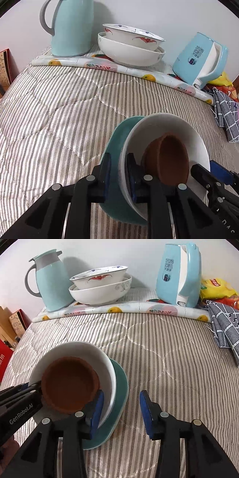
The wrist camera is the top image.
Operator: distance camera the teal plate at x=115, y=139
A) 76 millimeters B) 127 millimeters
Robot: B
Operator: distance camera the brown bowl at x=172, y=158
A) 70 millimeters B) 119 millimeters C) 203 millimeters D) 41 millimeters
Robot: B
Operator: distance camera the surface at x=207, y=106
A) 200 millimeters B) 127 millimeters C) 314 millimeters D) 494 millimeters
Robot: C
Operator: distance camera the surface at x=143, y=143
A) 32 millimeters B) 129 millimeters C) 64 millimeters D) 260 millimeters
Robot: B
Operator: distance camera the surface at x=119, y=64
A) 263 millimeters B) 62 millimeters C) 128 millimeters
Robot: A
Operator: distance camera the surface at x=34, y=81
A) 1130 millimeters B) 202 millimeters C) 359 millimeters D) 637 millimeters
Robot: B
